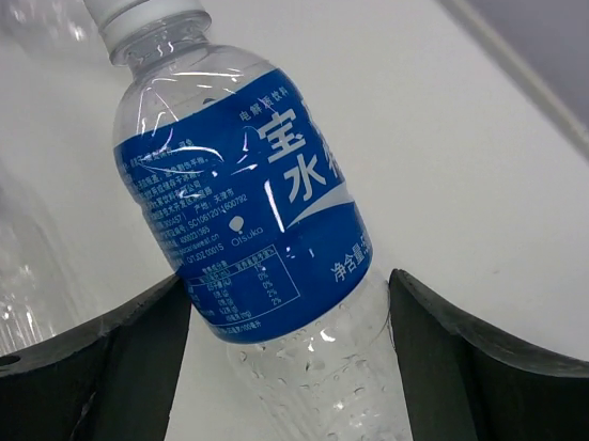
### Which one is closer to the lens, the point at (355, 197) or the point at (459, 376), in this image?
the point at (459, 376)

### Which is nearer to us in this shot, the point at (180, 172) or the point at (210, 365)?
the point at (180, 172)

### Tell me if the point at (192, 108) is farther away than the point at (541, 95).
no

